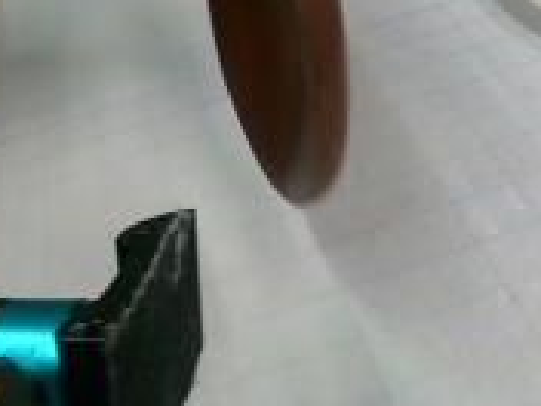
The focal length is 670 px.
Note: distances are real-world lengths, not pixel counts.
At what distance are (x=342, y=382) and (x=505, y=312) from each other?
0.175ft

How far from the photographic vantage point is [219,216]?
0.25 m

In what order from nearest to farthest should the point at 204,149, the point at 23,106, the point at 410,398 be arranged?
the point at 410,398, the point at 204,149, the point at 23,106

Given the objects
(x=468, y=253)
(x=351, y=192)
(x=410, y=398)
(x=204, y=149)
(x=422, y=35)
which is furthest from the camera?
(x=422, y=35)

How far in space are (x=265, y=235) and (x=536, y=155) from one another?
0.10m

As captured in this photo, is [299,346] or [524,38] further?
[524,38]

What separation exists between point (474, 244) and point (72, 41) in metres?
0.24

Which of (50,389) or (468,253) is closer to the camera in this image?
(50,389)

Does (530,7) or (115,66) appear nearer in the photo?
(530,7)

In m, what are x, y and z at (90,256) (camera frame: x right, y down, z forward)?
(-0.065, 0.020, 0.247)

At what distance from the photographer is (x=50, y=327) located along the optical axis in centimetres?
7.8

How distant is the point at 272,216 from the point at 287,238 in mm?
12

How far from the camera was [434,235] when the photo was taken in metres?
0.22

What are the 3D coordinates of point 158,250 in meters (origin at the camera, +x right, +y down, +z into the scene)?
(-0.015, 0.007, 0.092)

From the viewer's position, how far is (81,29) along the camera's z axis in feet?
1.21

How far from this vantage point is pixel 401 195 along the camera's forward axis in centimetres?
23.5

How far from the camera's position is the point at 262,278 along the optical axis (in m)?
0.22

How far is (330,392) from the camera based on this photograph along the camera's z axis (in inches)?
7.41

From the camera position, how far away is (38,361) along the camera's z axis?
0.07 meters

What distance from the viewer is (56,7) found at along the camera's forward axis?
393 mm

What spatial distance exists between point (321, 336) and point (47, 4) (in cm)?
28.8

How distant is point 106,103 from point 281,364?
0.17 metres

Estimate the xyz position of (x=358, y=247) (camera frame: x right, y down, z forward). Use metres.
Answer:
(0.030, 0.015, 0.223)
